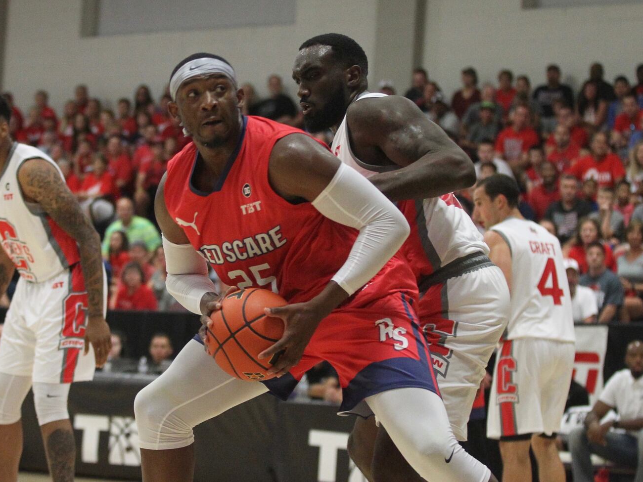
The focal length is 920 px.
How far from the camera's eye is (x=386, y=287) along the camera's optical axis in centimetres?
341

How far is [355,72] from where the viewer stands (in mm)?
3890

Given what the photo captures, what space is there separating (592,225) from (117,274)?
563 cm

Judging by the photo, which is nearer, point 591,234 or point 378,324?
point 378,324

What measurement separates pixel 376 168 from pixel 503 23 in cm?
1134

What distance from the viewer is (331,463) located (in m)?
6.87

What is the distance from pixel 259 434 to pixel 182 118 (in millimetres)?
4380

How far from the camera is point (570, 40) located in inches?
541

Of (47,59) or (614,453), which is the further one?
(47,59)

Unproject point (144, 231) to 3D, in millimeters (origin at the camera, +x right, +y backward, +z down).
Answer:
(-2357, -12137, -131)

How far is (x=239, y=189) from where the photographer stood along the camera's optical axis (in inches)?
130

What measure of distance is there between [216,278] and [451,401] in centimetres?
710

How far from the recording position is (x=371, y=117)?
11.5 ft

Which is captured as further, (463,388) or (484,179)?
(484,179)

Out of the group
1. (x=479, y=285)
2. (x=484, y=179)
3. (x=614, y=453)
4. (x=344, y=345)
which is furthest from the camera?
(x=614, y=453)

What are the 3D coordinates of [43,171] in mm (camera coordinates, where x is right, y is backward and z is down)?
(-1566, -5128, -392)

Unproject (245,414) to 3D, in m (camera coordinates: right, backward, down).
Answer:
(-0.61, -7.35, 1.39)

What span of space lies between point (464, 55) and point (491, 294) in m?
11.1

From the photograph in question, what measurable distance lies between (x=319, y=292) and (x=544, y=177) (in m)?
8.53

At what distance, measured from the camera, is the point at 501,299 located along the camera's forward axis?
3.95 metres

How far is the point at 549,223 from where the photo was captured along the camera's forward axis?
9.33 m

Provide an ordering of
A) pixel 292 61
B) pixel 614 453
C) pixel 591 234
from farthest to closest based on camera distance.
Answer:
1. pixel 292 61
2. pixel 591 234
3. pixel 614 453

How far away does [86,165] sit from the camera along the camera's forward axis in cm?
1504
